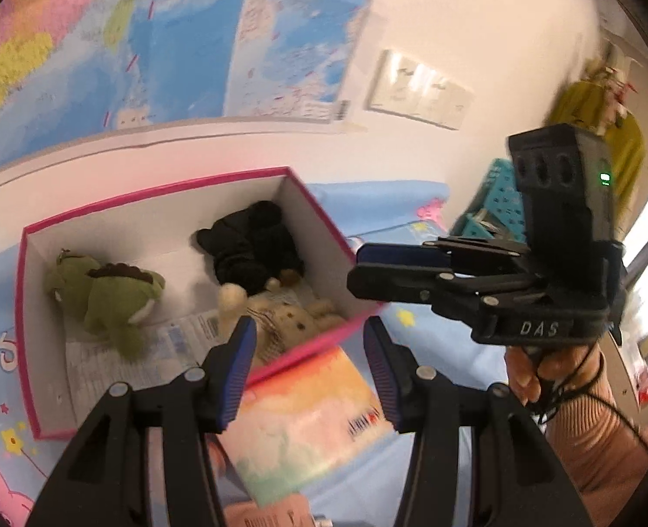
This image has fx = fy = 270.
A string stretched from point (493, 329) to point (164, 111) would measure 279 millimeters.
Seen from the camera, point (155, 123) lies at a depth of 182 millimeters.
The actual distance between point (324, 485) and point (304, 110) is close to 376 millimeters.
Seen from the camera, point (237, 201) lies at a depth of 267 millimeters.
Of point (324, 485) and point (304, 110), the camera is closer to point (324, 485).
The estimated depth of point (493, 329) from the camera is 88 millimeters.
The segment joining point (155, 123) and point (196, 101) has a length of 42 millimeters.
